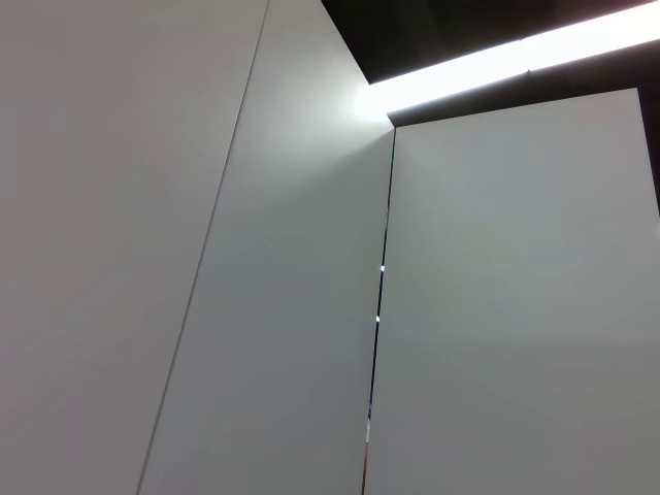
farther-by the surface at (465, 54) vs the surface at (40, 29) (centimetres) ... 244.8
the surface at (219, 446) depth estimate (centimetres) ... 60.4
which farther the surface at (78, 52) or the surface at (329, 448) ... surface at (329, 448)
the surface at (391, 462) observed depth (centimetres) ... 91.0
depth of the surface at (444, 241) (centimetres) ... 103.5
distance between the surface at (465, 54) and the surface at (78, 52) (centimetres) ... 266.4
